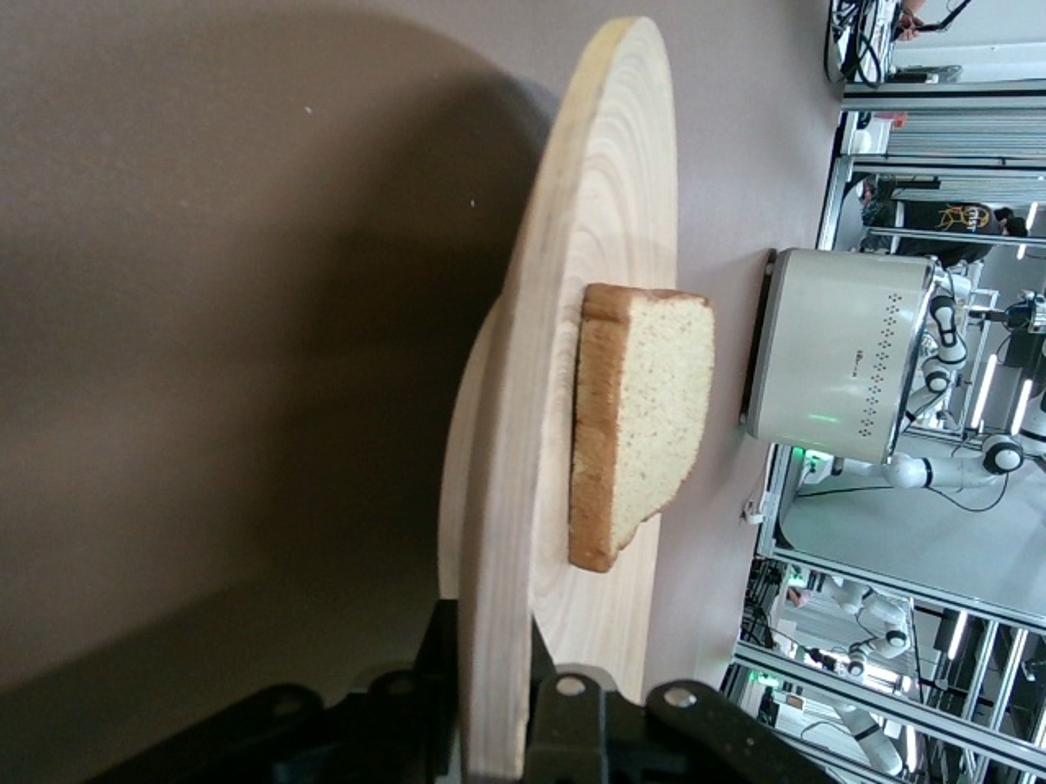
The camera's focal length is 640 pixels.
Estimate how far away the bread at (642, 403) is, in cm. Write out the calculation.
True size ≈ 10.0 cm
Endpoints: (632, 537), (651, 291)
Size in the image = √((651 − 632)² + (537 − 291)²) = 247 px
Distance = focal length × true size ÷ size in the image = 640 × 10.0 ÷ 247 = 25.9 cm
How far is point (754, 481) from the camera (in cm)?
112.5
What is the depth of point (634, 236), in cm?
26.3
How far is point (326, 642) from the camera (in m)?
0.181
